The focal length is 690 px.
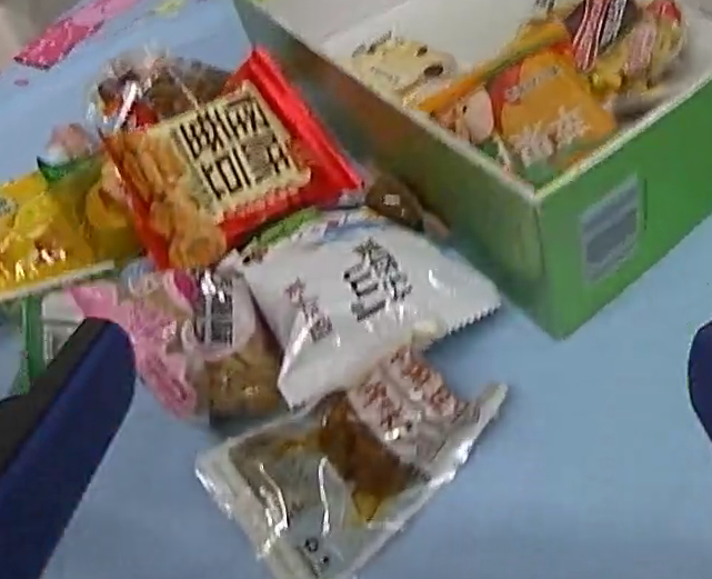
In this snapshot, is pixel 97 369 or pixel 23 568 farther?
pixel 97 369

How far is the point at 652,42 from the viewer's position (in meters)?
0.272

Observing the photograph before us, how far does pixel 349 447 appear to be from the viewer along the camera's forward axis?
0.731 ft

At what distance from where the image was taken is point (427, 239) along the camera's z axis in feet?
0.923

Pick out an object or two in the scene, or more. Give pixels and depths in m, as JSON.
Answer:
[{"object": "open green box", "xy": [660, 191], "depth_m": 0.221}]

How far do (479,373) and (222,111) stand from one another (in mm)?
161

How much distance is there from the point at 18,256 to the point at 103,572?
16.9cm

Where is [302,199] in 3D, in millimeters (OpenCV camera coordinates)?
(-24, -40, 304)

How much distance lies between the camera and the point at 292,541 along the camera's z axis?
0.223 m

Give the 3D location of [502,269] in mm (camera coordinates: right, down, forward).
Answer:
(54, -7, 250)

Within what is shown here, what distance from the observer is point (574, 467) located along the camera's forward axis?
0.211 meters

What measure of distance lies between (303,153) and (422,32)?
0.160 m

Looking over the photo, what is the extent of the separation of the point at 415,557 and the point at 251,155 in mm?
183

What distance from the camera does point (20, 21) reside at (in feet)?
2.606

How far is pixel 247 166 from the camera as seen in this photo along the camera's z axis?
29.8cm

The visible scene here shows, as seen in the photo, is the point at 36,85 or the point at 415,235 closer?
the point at 415,235

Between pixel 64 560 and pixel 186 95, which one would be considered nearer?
pixel 64 560

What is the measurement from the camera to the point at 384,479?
21.8 cm
